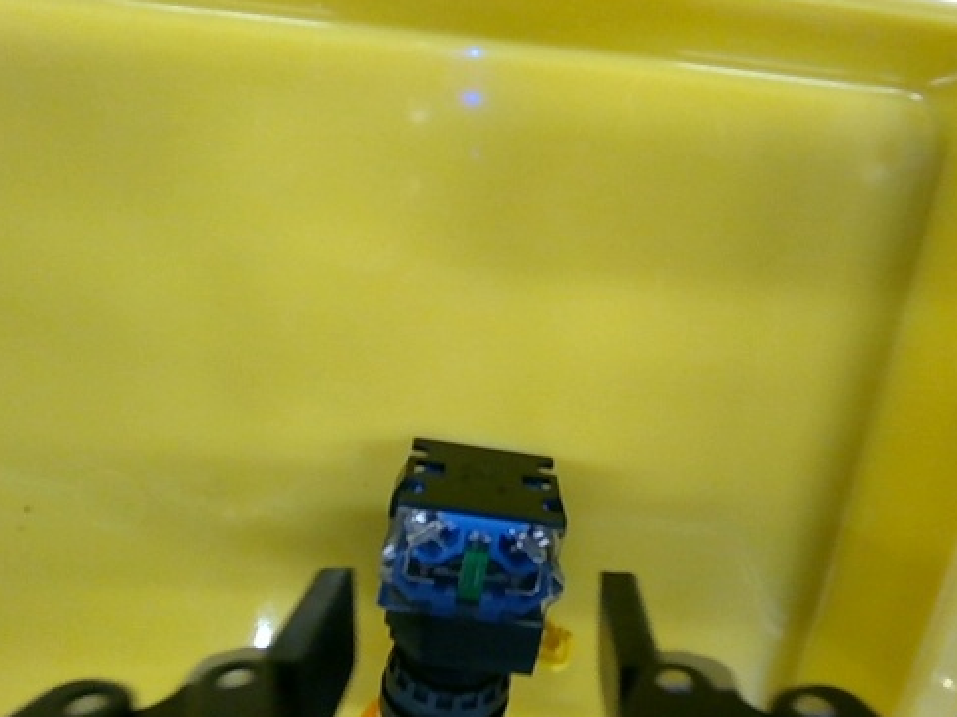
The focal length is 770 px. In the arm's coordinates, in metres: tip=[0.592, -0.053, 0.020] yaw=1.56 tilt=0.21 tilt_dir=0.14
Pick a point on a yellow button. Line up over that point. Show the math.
Yellow button: pixel (466, 579)
Where the gripper would land: (481, 612)
Offset right in the picture ≈ -0.002 m
Offset up in the picture ≈ 0.014 m
Picture right, in the arm's axes = (cos(yaw), sin(yaw)) = (cos(1.56), sin(1.56)) = (0.011, 1.000)
Picture up, in the arm's axes = (-sin(yaw), cos(yaw)) = (-1.000, 0.011)
Move = offset right × picture right + offset up × picture up = -0.002 × (0.011, 1.000) + 0.014 × (-1.000, 0.011) = (-0.014, -0.002) m
New position = tip + move = (0.592, -0.053) + (-0.014, -0.002) = (0.578, -0.055) m
Length of the move = √((-0.014)² + (-0.002)²) = 0.014 m
Already lined up (within 0.02 m)? 0.014 < 0.02, so yes
